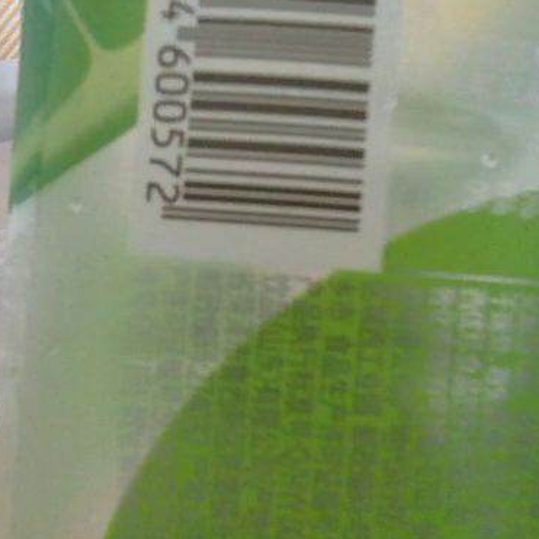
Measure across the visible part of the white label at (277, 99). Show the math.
True span ~ 2.3 cm
Opposite edges: (141, 90), (391, 108)
Span in pixels = sqrt((391 - 141)**2 + (108 - 90)**2) = 251 px
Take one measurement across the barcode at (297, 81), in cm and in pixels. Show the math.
True span ~ 1.6 cm
Opposite edges: (194, 74), (370, 86)
Span in pixels = sqrt((370 - 194)**2 + (86 - 74)**2) = 176 px
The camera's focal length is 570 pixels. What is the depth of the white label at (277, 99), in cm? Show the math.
Depth = focal length * true span / span in pixels = 570 * 2.3 / 251 = 5.2 cm
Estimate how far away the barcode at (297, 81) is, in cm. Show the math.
Depth = focal length * true span / span in pixels = 570 * 1.6 / 176 = 5.2 cm
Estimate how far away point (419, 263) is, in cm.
5.0
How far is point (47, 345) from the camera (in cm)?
5.3
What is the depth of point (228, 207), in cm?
5.2
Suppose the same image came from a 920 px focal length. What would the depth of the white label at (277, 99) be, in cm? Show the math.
Depth = focal length * true span / span in pixels = 920 * 2.3 / 251 = 8.4 cm
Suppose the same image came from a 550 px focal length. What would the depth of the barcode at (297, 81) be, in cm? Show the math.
Depth = focal length * true span / span in pixels = 550 * 1.6 / 176 = 5.0 cm
